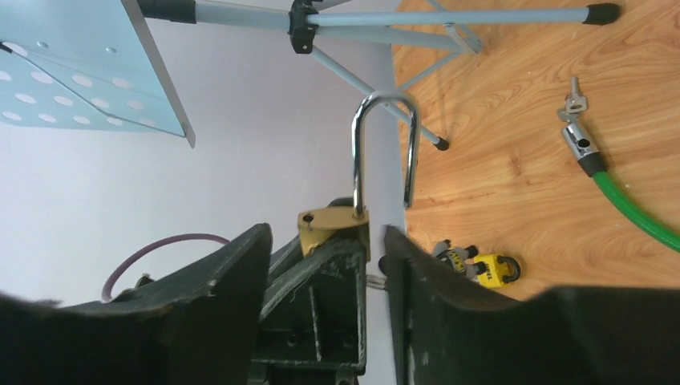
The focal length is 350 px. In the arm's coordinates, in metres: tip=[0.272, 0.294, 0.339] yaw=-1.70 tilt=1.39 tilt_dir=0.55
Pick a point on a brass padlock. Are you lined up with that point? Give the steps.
Brass padlock: at (324, 220)
Spot straight below the gripper: (322, 232)
Gap right in the image ≈ 0.008 m
Gap up in the image ≈ 0.006 m
Image right, in the arm's axes = (cos(yaw), sin(yaw)) = (cos(-1.70), sin(-1.70)) = (-0.129, -0.992)
Image up, in the arm's axes = (-sin(yaw), cos(yaw)) = (0.992, -0.129)
Move = gap right · image right + gap up · image up = 0.008 · (-0.129, -0.992) + 0.006 · (0.992, -0.129) = (0.005, -0.009) m
Goal = tip + move = (0.272, 0.294) + (0.005, -0.009) = (0.277, 0.285) m
Distance to move = √(0.005² + (-0.009)²) = 0.010 m
Lined up (within 0.02 m)? 0.010 < 0.02, so yes
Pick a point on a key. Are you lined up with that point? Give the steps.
Key: at (574, 102)
Spot straight below the gripper: (322, 232)
Gap right in the image ≈ -0.139 m (as if seen from straight overhead; perspective puts the point's pixel right of the landing spot)
Gap up in the image ≈ 0.111 m
Image right, in the arm's axes = (cos(yaw), sin(yaw)) = (cos(-1.70), sin(-1.70)) = (-0.129, -0.992)
Image up, in the arm's axes = (-sin(yaw), cos(yaw)) = (0.992, -0.129)
Move = gap right · image right + gap up · image up = -0.139 · (-0.129, -0.992) + 0.111 · (0.992, -0.129) = (0.128, 0.124) m
Goal = tip + move = (0.272, 0.294) + (0.128, 0.124) = (0.400, 0.418) m
Distance to move = √(0.128² + 0.124²) = 0.178 m
Lined up (within 0.02 m)? 0.178 ≥ 0.02, so no
